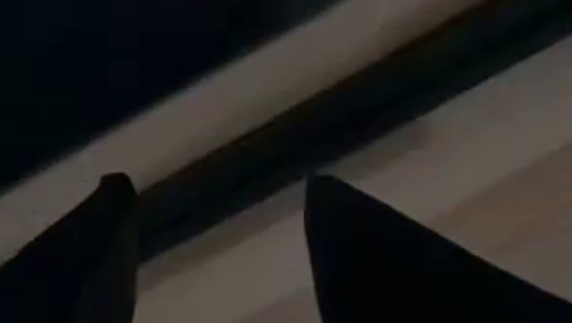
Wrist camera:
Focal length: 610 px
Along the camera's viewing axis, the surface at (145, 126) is 0.211 metres out.
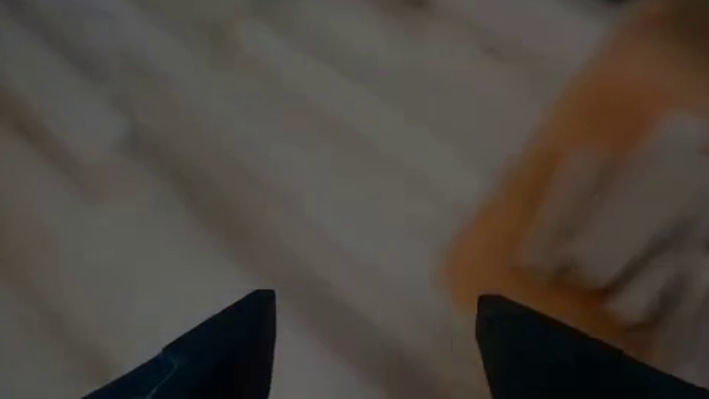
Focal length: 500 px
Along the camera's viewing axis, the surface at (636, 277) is 0.232 metres out.
